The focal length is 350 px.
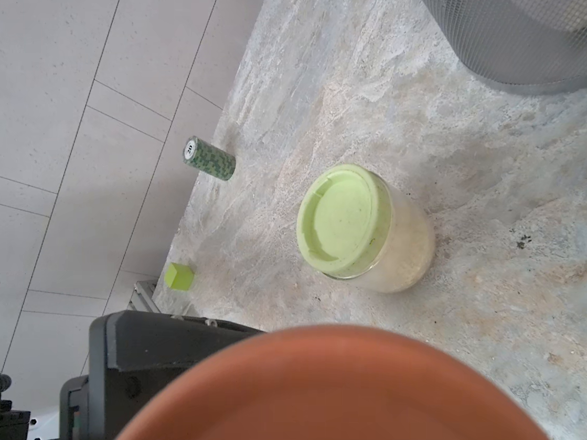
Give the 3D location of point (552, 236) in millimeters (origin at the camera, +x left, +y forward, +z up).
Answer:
(-201, 256, -12)

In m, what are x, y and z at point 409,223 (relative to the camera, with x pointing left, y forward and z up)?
(-0.094, 0.276, -0.004)

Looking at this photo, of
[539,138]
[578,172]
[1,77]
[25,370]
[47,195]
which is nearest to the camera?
[578,172]

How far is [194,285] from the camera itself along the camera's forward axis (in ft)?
1.940

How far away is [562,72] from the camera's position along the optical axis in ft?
0.866

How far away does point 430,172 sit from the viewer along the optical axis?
0.344 m

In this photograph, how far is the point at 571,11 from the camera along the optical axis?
23.3 centimetres

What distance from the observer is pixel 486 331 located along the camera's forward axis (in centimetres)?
26.9

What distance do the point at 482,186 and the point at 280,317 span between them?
0.883ft

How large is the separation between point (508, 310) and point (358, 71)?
0.313 m

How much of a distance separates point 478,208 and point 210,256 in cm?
41.2

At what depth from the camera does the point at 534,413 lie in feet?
0.757

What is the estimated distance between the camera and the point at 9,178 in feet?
1.905

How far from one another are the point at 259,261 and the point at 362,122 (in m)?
0.216

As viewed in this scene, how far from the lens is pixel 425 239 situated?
294mm

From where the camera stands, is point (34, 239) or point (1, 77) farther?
point (34, 239)

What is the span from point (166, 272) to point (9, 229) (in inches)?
9.38

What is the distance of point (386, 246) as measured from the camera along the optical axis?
25.8 cm

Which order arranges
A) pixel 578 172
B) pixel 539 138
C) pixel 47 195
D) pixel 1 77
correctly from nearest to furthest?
1. pixel 578 172
2. pixel 539 138
3. pixel 1 77
4. pixel 47 195

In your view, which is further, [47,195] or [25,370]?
[25,370]

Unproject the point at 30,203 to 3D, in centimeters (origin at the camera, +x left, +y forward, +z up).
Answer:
(40.9, 60.3, 1.9)

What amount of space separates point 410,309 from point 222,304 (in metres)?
0.303
